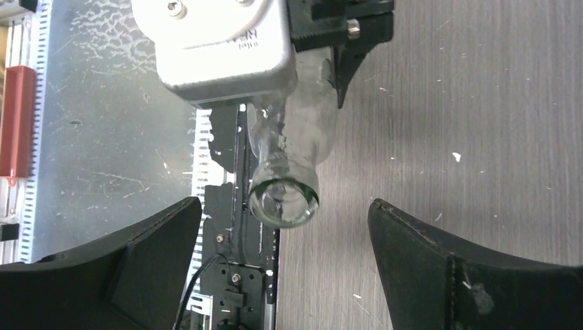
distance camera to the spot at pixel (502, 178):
29 centimetres
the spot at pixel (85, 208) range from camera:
48 centimetres
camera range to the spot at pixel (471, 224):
30 centimetres
